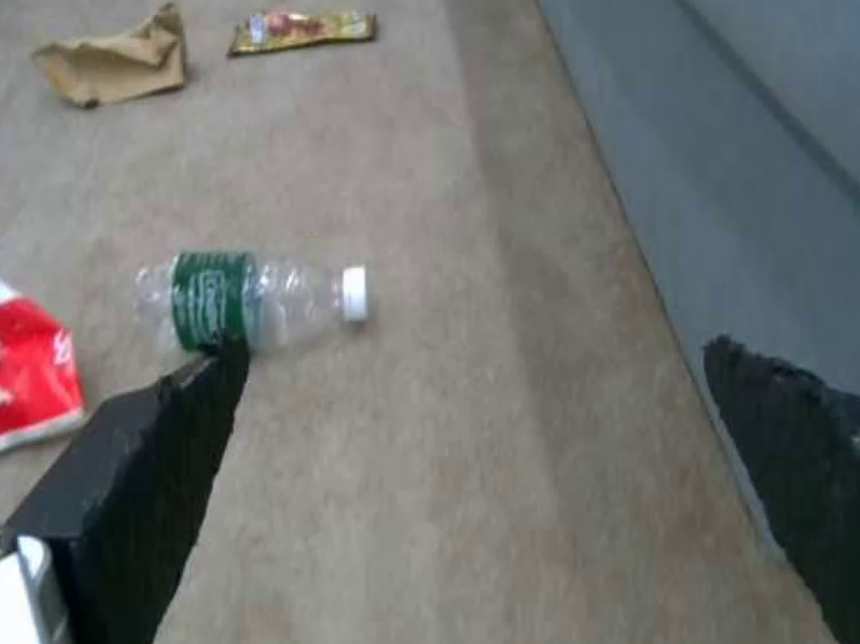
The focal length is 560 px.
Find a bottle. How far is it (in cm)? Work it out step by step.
Pixel: (203, 299)
Edge pixels: (137, 301), (366, 301)
Apparent span = 366 - 137 = 229 px
Real span ≈ 17.4 cm
Depth = focal length × real span / apparent span = 560 × 17.4 / 229 = 42.6 cm
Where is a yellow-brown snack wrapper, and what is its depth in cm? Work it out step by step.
Pixel: (268, 29)
Edge pixels: (234, 35), (376, 18)
Apparent span = √((376 - 234)² + (35 - 18)²) = 143 px
Real span ≈ 20.3 cm
Depth = focal length × real span / apparent span = 560 × 20.3 / 143 = 79.5 cm
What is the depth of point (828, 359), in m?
0.268
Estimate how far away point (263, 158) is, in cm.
62.8
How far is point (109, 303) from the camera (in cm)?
51.7
